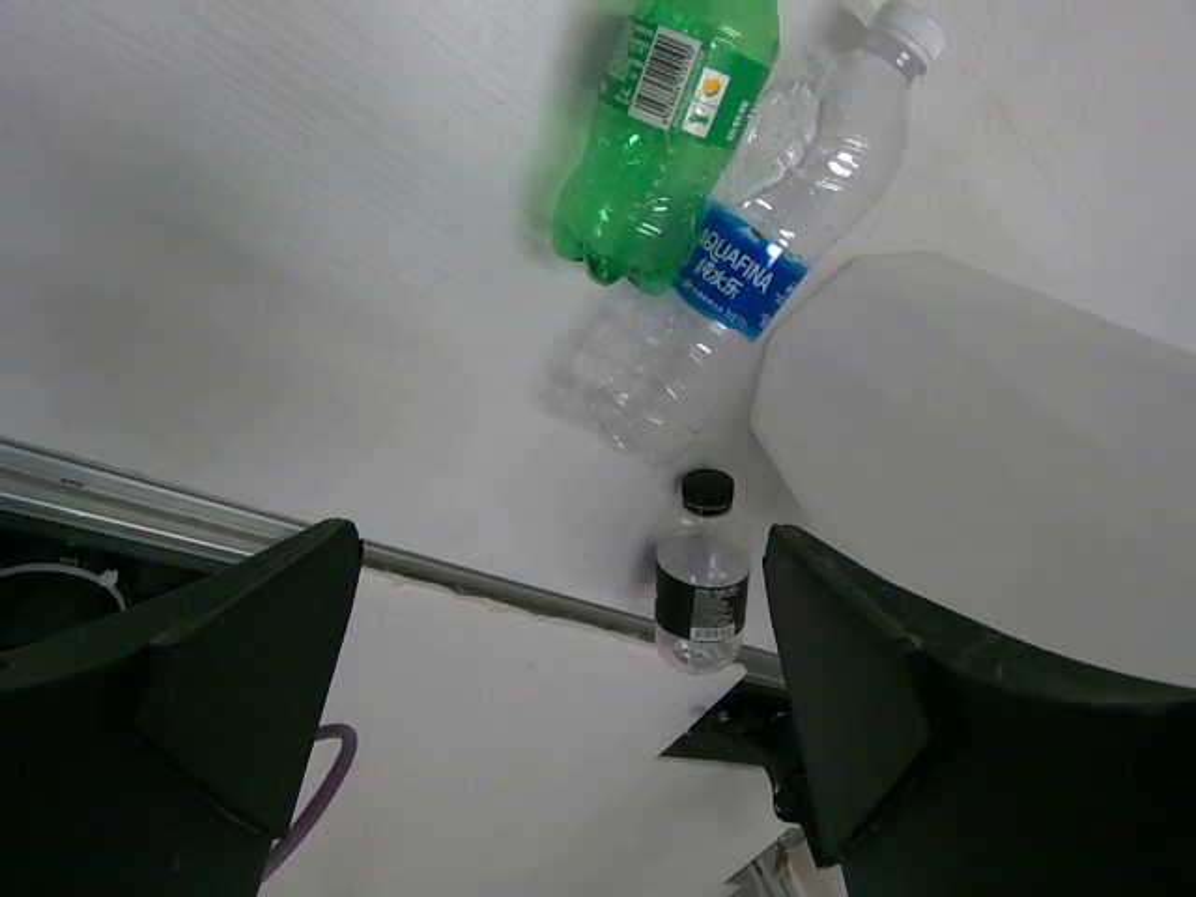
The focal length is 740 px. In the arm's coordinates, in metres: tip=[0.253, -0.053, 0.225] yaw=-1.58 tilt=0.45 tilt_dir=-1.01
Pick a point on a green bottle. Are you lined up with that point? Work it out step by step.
Green bottle: at (692, 64)
Going straight down, the gripper lands at: (384, 209)
Error right in the image ≈ 0.107 m
Error up in the image ≈ 0.057 m
Image right, in the arm's axes = (cos(yaw), sin(yaw)) = (cos(-1.58), sin(-1.58)) = (-0.009, -1.000)
Image up, in the arm's axes = (-sin(yaw), cos(yaw)) = (1.000, -0.009)
Move = error right × image right + error up × image up = 0.107 × (-0.009, -1.000) + 0.057 × (1.000, -0.009) = (0.056, -0.108) m
New position = tip + move = (0.253, -0.053) + (0.056, -0.108) = (0.309, -0.161) m
Length of the move = √(0.056² + (-0.108)²) = 0.122 m
Lined up (within 0.02 m)? 0.122 ≥ 0.02, so no
